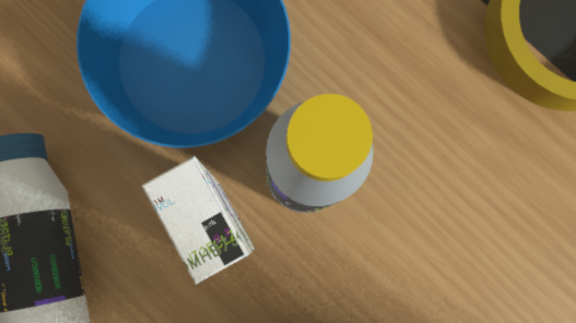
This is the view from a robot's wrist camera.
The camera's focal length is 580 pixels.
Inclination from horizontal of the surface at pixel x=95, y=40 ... 71 deg
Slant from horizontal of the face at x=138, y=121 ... 67 deg
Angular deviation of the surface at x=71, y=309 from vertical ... 30 deg
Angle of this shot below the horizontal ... 82 deg
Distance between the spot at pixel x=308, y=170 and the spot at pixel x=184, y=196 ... 0.047 m
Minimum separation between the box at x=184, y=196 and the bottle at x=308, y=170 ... 0.023 m
